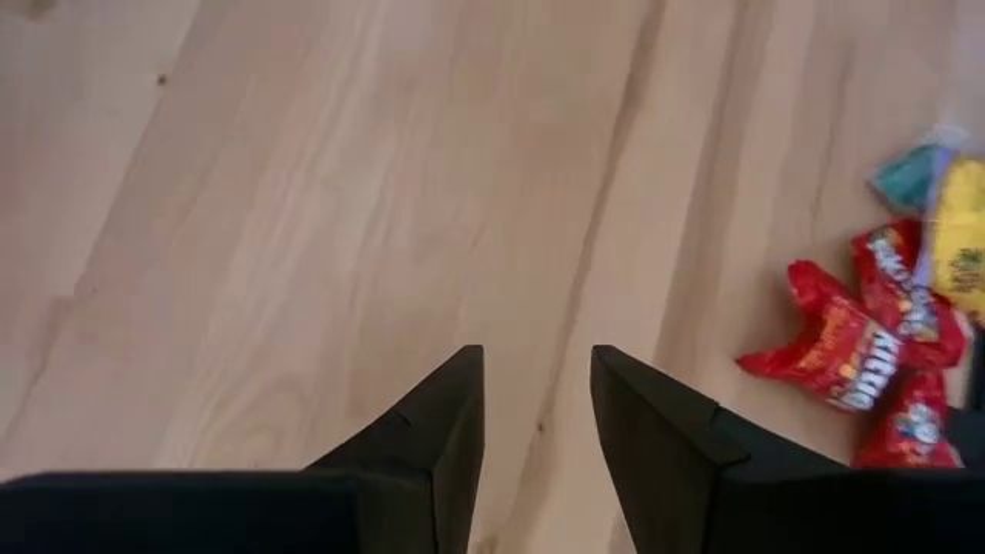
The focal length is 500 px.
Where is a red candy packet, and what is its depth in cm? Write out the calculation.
Location: (908, 308)
Edge pixels: (877, 228), (933, 368)
Size in pixels = sqrt((933 - 877)^2 + (368 - 228)^2) = 151 px
Real size ≈ 7.7 cm
Distance from the camera = focal length * real size / size in pixels = 500 * 7.7 / 151 = 25.5 cm
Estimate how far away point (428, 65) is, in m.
0.221
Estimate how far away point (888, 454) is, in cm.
23.3
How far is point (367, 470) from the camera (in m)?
0.057
